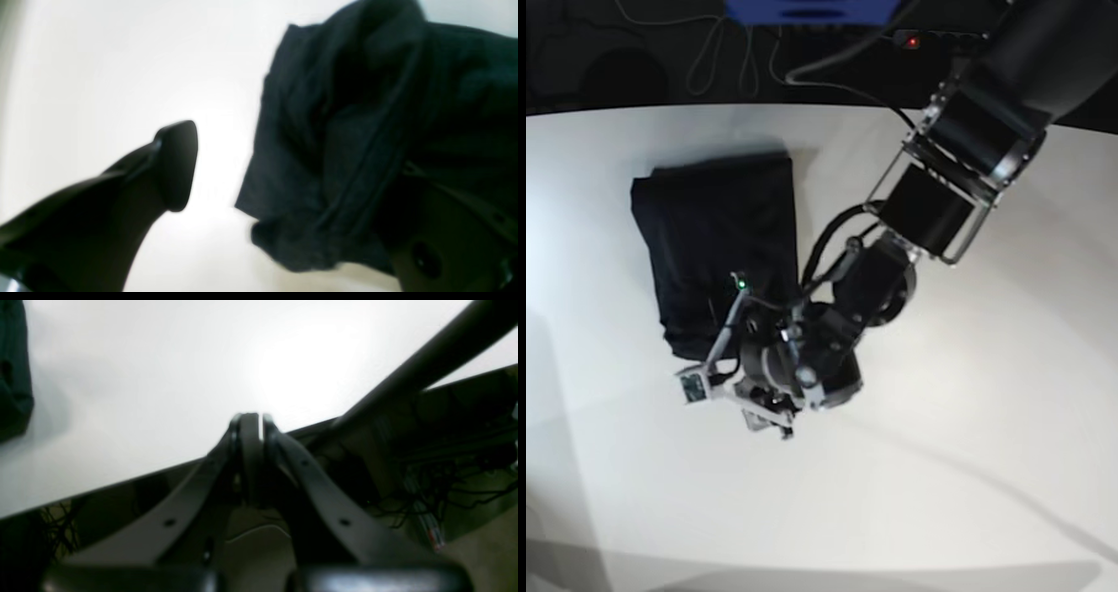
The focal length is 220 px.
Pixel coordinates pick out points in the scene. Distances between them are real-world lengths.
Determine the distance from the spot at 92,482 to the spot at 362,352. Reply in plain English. They're about 0.302 m apart.
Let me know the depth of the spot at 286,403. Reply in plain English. It's about 0.227 m away.
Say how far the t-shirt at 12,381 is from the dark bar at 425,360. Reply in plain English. About 0.319 m, straight-line.
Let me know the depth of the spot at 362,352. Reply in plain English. The depth is 0.249 m.
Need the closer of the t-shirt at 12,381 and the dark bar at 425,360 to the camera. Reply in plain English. The dark bar is the nearer one.
